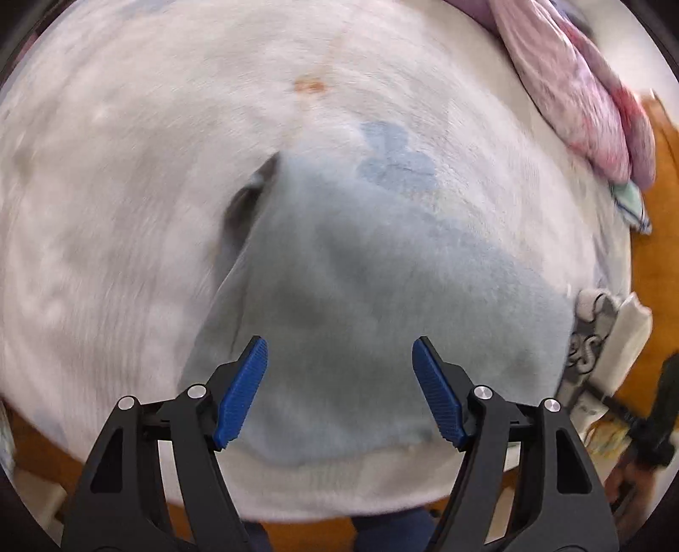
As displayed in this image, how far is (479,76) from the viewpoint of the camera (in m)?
0.292

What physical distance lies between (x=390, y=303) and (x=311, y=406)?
102 mm

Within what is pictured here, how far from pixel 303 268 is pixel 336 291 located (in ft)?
0.093

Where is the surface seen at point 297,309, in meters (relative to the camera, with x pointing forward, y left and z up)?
(0.180, 0.030, -0.025)

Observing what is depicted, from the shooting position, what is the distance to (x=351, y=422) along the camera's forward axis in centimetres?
19.6

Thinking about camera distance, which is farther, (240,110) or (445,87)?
(445,87)

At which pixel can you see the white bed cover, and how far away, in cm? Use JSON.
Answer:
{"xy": [127, 190], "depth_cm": 15.7}

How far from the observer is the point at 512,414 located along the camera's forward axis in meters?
0.064

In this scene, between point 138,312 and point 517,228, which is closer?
point 138,312

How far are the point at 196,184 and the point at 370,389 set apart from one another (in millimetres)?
218

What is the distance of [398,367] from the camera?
19.8 centimetres

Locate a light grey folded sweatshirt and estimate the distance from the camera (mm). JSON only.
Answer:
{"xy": [381, 298], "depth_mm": 191}

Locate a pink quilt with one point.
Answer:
[572,93]

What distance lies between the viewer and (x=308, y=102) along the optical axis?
8.11 inches

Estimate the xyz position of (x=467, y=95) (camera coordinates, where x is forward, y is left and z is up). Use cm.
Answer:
(27.6, -18.3, 25.8)

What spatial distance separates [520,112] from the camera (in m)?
0.326

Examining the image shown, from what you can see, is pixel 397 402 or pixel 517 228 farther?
pixel 517 228

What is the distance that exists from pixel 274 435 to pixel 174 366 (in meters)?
0.100

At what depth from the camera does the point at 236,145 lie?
18.7 centimetres

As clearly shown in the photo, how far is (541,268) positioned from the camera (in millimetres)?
315
